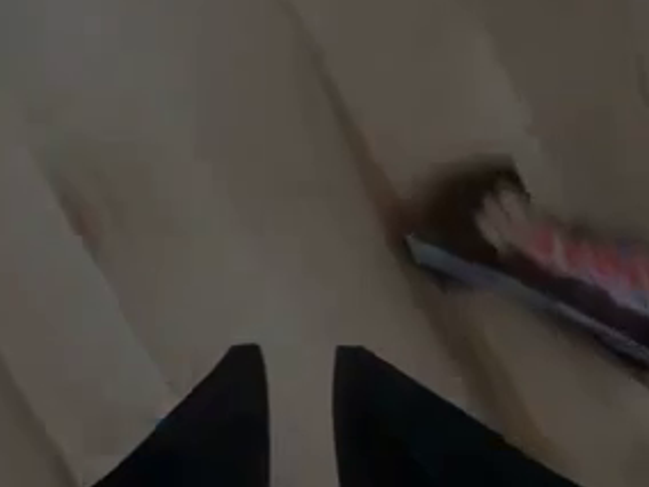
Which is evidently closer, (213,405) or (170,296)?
(213,405)

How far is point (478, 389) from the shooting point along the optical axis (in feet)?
0.802

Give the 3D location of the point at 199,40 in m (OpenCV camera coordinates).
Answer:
(-0.037, -0.060, 0.218)

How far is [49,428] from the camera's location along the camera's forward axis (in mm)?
236

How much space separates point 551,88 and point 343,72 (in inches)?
2.42

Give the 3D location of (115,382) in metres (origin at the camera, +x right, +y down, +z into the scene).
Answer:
(-0.068, 0.045, 0.235)

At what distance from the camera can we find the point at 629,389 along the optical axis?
248 mm

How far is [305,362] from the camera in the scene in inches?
9.39

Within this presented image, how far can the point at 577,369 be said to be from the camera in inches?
9.68

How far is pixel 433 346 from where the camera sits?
0.790 ft

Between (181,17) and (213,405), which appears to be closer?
(213,405)

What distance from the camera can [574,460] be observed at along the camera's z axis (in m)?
0.252

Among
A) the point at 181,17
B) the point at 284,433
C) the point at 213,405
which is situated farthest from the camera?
the point at 284,433

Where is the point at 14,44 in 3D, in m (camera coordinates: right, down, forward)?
(-0.092, -0.059, 0.214)

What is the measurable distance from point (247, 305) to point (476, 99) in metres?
0.093

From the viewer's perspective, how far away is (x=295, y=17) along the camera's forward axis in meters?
0.219

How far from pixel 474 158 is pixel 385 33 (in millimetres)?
46

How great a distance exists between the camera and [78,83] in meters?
0.217

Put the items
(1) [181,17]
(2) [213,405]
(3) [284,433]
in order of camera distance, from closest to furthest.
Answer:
(2) [213,405] → (1) [181,17] → (3) [284,433]

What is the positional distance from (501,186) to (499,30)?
0.149ft

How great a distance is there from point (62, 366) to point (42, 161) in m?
0.066

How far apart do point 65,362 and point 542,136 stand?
0.164 meters
